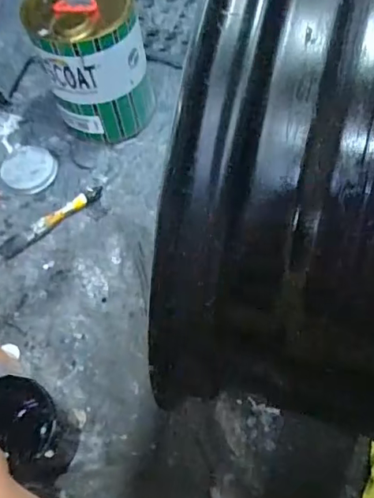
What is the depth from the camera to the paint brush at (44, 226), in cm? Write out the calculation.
Opposite edges: (0, 254), (103, 189)
Actual span parallel to the image plane: about 18.7 cm
Span in the image = sqrt((103 - 0)^2 + (254 - 189)^2) = 122 px
Focal length: about 520 px
Distance = focal length * actual span / span in the image = 520 * 18.7 / 122 = 79.7 cm
